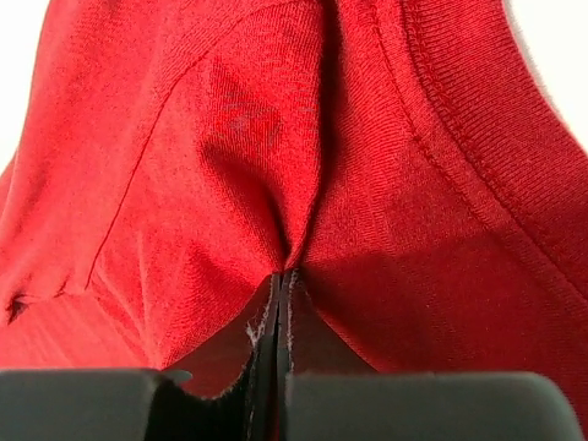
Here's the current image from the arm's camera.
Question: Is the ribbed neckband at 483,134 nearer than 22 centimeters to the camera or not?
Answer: Yes.

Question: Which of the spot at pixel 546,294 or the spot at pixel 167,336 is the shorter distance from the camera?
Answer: The spot at pixel 546,294.

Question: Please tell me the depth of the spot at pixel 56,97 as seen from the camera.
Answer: 20.9 centimeters.

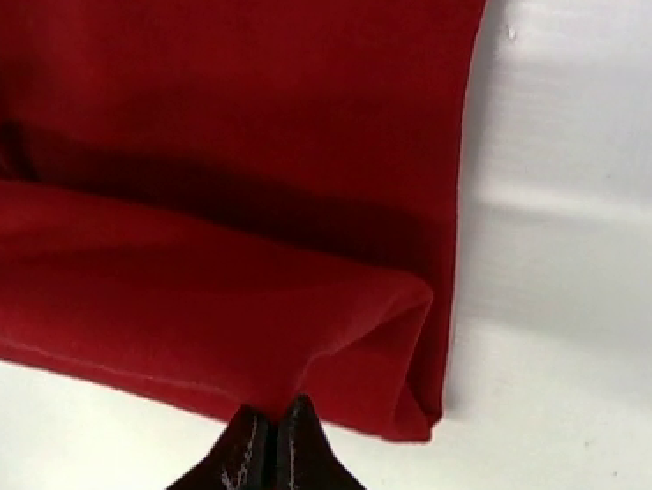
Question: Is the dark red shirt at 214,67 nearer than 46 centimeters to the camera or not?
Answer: Yes.

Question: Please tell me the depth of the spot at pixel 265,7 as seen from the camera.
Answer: 18.1 centimeters.

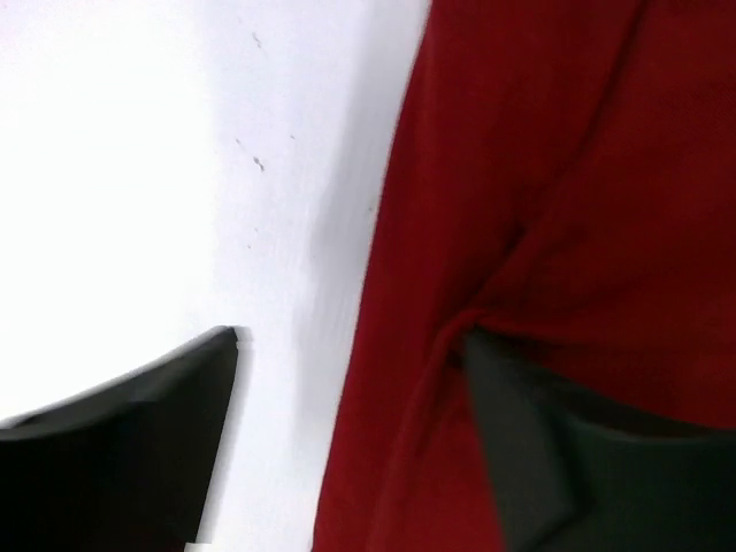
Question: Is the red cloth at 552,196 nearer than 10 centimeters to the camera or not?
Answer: No.

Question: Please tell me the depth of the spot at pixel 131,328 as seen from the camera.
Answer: 23.2 centimeters.

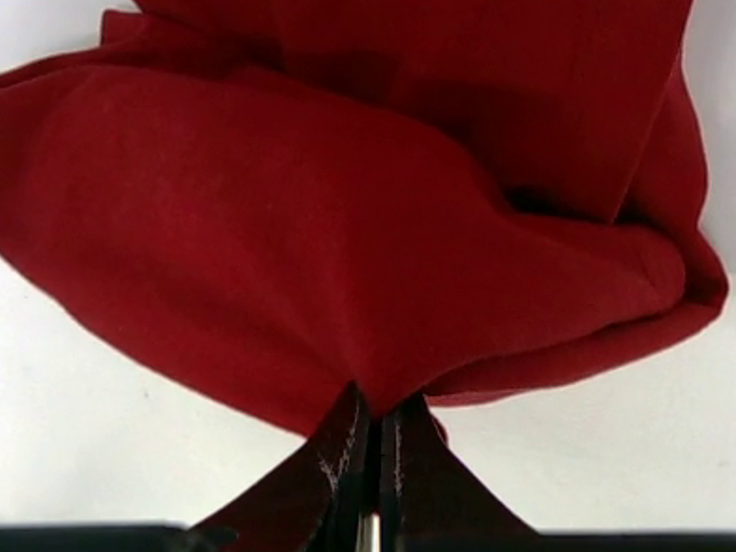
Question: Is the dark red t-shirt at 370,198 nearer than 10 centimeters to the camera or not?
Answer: No.

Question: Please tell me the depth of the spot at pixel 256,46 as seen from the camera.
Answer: 24.5 centimeters.

